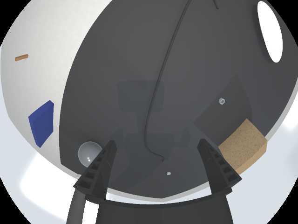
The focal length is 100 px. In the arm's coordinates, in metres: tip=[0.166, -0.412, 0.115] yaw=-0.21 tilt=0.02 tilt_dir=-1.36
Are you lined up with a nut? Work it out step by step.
Nut: pixel (222, 102)
Where the gripper would land: (156, 120)
Offset right in the image ≈ 0.114 m
Offset up in the image ≈ 0.036 m
Image right, in the arm's axes = (cos(yaw), sin(yaw)) = (cos(-0.21), sin(-0.21)) = (0.978, -0.208)
Image up, in the arm's axes = (-sin(yaw), cos(yaw)) = (0.208, 0.978)
Move = offset right × image right + offset up × image up = 0.114 × (0.978, -0.208) + 0.036 × (0.208, 0.978) = (0.119, 0.011) m
Goal = tip + move = (0.166, -0.412) + (0.119, 0.011) = (0.285, -0.401) m
Distance to move = √(0.119² + 0.011²) = 0.120 m
Lined up (within 0.02 m)? 0.120 ≥ 0.02, so no
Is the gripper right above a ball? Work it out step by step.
Ball: pixel (88, 152)
Where the gripper would land: (156, 120)
Offset right in the image ≈ -0.122 m
Offset up in the image ≈ -0.045 m
Image right, in the arm's axes = (cos(yaw), sin(yaw)) = (cos(-0.21), sin(-0.21)) = (0.978, -0.208)
Image up, in the arm's axes = (-sin(yaw), cos(yaw)) = (0.208, 0.978)
Move = offset right × image right + offset up × image up = -0.122 × (0.978, -0.208) + (-0.045) × (0.208, 0.978) = (-0.129, -0.019) m
Goal = tip + move = (0.166, -0.412) + (-0.129, -0.019) = (0.037, -0.431) m
Distance to move = √((-0.129)² + (-0.019)²) = 0.130 m
Lined up (within 0.02 m)? 0.130 ≥ 0.02, so no
